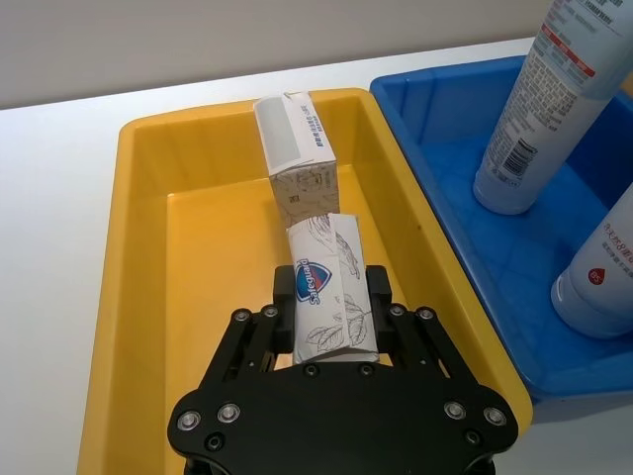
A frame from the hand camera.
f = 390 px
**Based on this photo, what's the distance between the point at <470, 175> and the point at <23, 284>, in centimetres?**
36.1 cm

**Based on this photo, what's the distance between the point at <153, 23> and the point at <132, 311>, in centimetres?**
27.8 cm

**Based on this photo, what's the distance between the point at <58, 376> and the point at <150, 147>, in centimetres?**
16.4 cm

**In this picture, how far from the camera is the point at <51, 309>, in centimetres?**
26.8 cm

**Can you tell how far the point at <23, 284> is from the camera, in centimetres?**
27.6 cm

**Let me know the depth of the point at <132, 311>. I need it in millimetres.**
215 mm

